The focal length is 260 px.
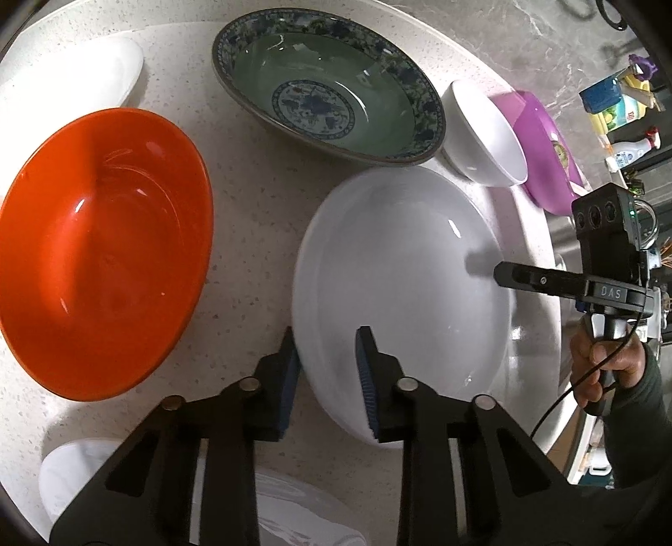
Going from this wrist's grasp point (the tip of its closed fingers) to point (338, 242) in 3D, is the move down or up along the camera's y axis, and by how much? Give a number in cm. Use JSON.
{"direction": "up", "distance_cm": 5.2}

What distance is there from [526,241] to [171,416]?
0.405m

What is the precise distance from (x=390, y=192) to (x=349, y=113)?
0.273 ft

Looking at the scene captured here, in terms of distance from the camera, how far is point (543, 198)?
0.320 m

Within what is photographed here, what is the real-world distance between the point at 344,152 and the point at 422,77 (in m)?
0.144

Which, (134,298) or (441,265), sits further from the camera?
(441,265)

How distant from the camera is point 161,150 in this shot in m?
0.088

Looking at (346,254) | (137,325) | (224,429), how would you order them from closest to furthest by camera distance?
(224,429), (137,325), (346,254)

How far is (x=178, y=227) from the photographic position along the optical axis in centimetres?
11.1

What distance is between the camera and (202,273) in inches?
3.11

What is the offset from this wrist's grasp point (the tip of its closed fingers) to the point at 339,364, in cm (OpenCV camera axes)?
(0.2, 1.3, 0.1)

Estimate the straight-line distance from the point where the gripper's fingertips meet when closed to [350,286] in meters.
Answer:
0.032

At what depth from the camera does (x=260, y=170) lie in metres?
0.148

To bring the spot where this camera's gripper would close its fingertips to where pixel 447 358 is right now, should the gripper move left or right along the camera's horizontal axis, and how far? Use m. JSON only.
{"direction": "right", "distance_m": 0.078}

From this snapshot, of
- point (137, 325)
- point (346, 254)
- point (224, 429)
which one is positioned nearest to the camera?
point (224, 429)

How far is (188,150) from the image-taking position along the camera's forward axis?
8.2 cm

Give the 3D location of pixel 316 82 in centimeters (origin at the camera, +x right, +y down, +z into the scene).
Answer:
(-1.6, -15.9, 17.1)

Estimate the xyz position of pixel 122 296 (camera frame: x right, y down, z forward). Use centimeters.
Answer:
(-10.7, 1.1, 9.7)

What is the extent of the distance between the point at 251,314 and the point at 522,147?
0.468 m

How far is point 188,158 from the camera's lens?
0.277 ft

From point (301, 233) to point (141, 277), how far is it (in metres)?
0.095

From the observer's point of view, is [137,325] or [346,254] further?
[346,254]

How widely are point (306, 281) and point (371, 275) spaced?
1.90 inches

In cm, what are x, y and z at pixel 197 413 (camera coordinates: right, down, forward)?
(-4.3, 4.2, 6.3)

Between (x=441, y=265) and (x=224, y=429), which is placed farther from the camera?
(x=441, y=265)

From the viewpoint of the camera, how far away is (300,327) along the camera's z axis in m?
0.110

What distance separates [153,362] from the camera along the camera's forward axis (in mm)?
68
